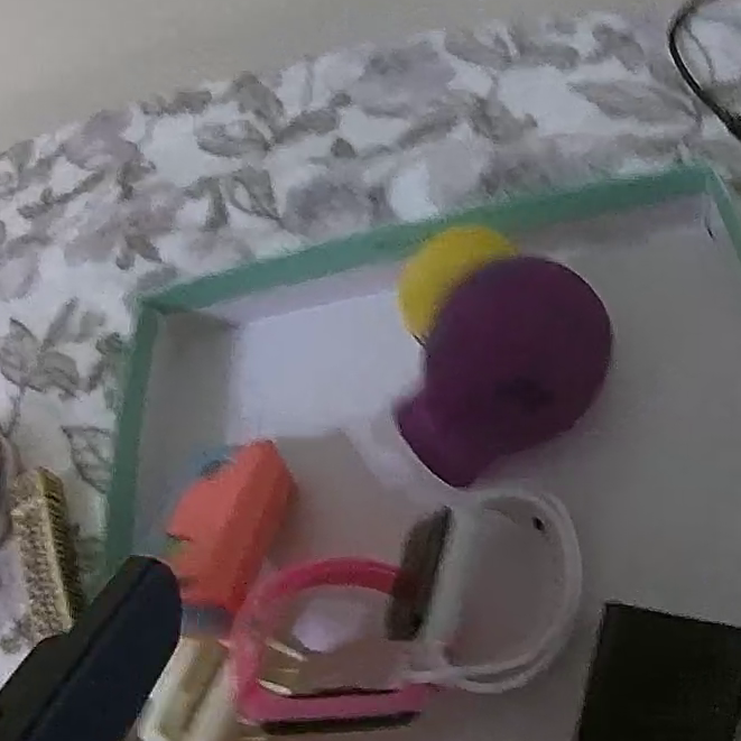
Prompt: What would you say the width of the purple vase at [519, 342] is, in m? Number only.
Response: 0.069

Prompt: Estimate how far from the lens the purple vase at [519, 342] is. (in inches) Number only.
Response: 7.3

